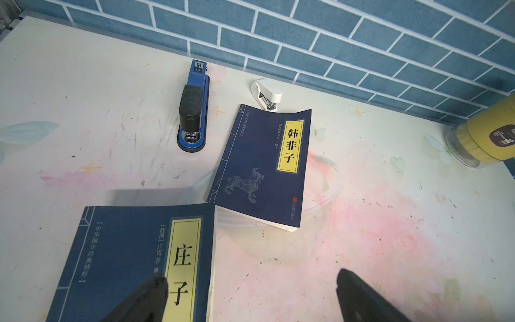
The blue stapler located at (x=195, y=92) is located 22.8cm from the end effector's fingertips.
In the wrist camera frame, the gripper points at the small white stapler located at (x=267, y=94) by going up.
From the end effector fingertips to the book located at (x=258, y=183) it is 17.3cm.
To bring the fingertips to the yellow title label located at (x=292, y=136), the gripper must move 6.7cm to the right, 0.2cm up and 22.5cm forward.
Ignoring sideways offset, the small white stapler located at (x=267, y=94) is ahead of the fingertips along the gripper's pointing direction by 27.9cm.
Relative to my fingers, the small white stapler located at (x=267, y=94) is on my right.
